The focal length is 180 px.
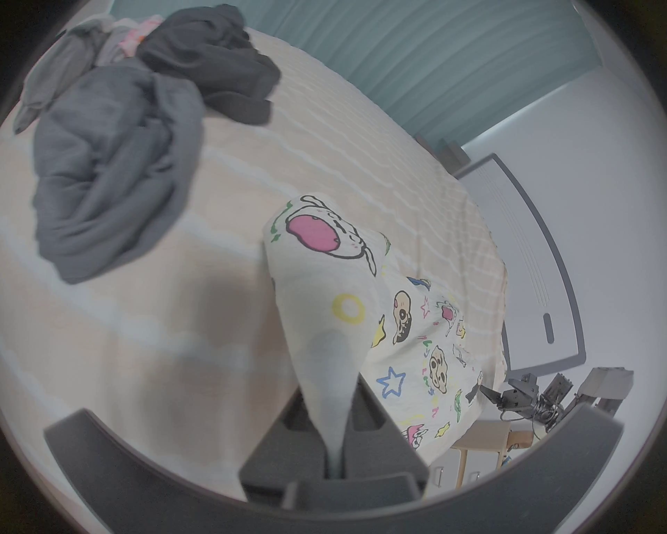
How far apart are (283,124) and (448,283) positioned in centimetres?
42.5

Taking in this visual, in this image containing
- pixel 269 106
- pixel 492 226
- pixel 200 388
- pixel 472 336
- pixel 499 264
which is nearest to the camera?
pixel 200 388

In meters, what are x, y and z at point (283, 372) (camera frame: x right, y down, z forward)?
(-0.034, 0.072, 0.111)

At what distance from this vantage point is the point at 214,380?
0.084 meters

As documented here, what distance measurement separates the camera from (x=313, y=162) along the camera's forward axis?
21.4 cm

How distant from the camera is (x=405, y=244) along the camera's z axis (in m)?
0.277

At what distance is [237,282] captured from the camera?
11.5 cm

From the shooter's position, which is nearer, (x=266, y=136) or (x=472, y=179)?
(x=266, y=136)

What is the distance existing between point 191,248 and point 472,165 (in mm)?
1825

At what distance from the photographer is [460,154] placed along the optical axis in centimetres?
120.3

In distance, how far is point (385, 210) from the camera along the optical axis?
281 millimetres

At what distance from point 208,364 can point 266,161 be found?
0.618ft

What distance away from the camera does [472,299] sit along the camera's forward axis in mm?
450

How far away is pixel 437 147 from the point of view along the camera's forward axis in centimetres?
137.2

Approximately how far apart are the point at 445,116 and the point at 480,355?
1.729m

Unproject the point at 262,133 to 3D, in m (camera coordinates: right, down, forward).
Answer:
(-0.085, -0.162, 0.179)

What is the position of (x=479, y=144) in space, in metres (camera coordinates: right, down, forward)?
(1.285, -1.072, 1.102)

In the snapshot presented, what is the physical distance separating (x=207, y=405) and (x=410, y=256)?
0.295 meters

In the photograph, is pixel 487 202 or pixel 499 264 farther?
pixel 487 202

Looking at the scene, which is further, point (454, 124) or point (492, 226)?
point (454, 124)

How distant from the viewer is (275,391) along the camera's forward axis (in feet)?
0.335

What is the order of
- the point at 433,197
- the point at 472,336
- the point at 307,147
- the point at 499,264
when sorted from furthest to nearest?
the point at 499,264
the point at 433,197
the point at 472,336
the point at 307,147

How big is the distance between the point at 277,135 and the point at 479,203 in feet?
4.694
